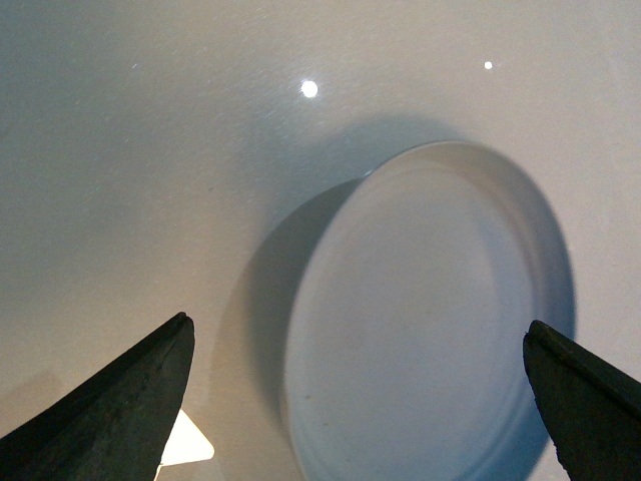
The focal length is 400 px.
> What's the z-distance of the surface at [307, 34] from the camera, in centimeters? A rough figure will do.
Approx. 19 centimeters.
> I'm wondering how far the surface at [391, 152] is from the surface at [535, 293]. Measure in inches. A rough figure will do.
Approx. 5 inches.
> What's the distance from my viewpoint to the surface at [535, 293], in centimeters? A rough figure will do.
Approx. 25 centimeters.
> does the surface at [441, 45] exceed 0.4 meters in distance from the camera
No.
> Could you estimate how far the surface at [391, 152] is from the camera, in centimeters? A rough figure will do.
Approx. 20 centimeters.
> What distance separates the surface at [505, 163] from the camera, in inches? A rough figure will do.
Approx. 9 inches.
